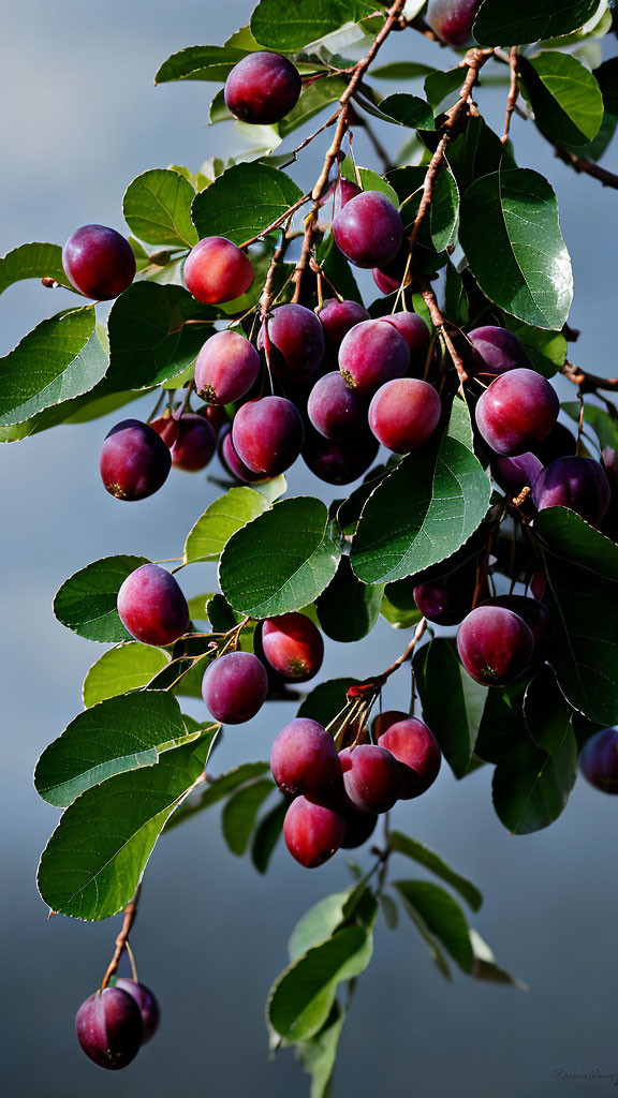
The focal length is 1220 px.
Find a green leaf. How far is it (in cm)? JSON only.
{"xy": [116, 833], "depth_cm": 33.6}
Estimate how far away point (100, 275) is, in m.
0.36
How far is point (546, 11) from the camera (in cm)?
34.5
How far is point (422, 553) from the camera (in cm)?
31.3
